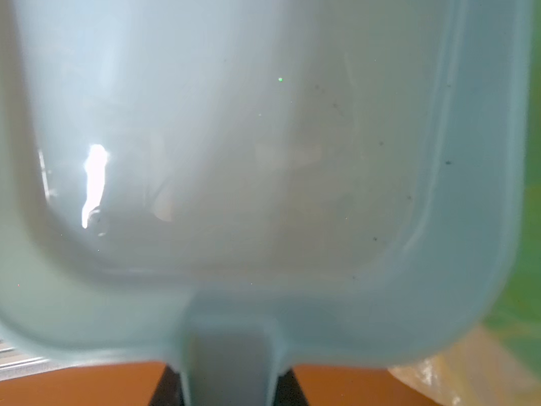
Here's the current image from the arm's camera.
Q: Please tell me the depth of the surface at <38, 12> as seen from the camera.
A: about 7.1 centimetres
Q: Please determine whether the surface at <81, 397> is closer to the camera than the surface at <275, 371>. True or false?
A: false
Q: Estimate the distance from the camera to the surface at <65, 19>.
A: about 7.2 centimetres
Q: What depth does the camera see the surface at <79, 399> at?
A: about 49.1 centimetres
Q: nearer the camera? the surface at <88, 53> or the surface at <320, 388>
A: the surface at <88, 53>
